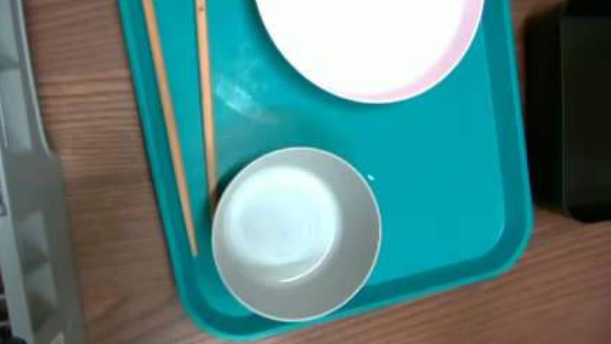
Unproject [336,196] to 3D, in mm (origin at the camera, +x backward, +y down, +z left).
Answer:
(-358, 19, -23)

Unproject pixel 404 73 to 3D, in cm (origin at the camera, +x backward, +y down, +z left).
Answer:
(-38.2, -7.8, -7.7)

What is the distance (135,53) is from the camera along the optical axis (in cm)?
31.3

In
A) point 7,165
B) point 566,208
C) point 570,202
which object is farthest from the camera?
point 570,202

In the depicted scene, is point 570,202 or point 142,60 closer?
point 142,60

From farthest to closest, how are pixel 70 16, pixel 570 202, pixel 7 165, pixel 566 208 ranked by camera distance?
pixel 570 202, pixel 566 208, pixel 70 16, pixel 7 165

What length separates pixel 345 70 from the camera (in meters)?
0.37

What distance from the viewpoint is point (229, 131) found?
0.34 meters

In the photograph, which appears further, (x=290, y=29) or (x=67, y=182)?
(x=290, y=29)

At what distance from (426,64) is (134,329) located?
307mm

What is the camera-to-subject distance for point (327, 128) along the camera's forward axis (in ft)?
1.21

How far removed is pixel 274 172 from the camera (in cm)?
34.9

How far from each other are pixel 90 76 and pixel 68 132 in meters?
0.04

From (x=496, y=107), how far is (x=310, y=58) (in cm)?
17.0

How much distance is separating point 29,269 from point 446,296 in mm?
329

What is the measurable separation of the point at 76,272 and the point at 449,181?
306mm

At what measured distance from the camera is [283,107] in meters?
0.36

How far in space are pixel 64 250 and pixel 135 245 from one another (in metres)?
0.05

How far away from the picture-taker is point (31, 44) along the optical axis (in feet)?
1.00

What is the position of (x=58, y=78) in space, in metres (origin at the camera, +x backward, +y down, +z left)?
(-0.310, -0.066, 0.172)

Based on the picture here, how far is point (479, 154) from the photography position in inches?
16.22

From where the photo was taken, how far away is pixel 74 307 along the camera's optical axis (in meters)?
0.30

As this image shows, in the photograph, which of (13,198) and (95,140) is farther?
(95,140)
